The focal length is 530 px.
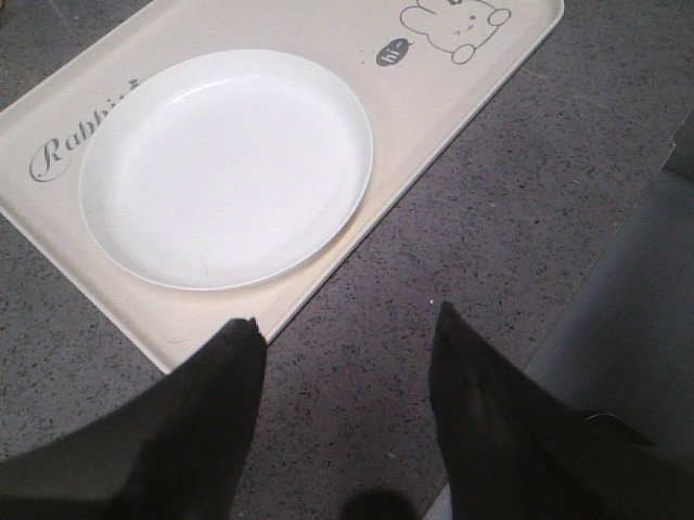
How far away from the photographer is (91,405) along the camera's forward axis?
11.20 inches

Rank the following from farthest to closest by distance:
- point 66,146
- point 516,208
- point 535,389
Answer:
1. point 66,146
2. point 516,208
3. point 535,389

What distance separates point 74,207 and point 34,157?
0.059 metres

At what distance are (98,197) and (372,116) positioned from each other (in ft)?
0.606

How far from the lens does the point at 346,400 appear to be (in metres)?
0.275

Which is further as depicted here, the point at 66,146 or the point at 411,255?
the point at 66,146

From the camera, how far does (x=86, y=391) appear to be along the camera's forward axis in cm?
28.8

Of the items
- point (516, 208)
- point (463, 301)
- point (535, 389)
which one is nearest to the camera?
point (535, 389)

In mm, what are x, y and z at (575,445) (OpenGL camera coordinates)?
(31, -28, -72)

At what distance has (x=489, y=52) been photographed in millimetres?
383

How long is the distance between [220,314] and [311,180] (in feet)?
0.332

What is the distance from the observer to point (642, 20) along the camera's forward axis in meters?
0.388

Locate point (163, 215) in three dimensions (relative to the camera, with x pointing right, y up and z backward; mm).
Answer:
(-116, 13, -336)

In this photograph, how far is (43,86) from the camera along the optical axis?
394 millimetres

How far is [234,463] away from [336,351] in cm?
18.7

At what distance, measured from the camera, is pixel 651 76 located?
362mm

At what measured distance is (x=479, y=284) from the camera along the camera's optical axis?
0.299 m

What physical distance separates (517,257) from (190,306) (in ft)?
0.622

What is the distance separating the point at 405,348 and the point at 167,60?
28.6 centimetres

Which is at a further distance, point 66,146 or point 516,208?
point 66,146

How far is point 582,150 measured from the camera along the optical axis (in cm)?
33.7

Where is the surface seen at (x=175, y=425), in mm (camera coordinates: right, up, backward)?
(-24, -27, -75)
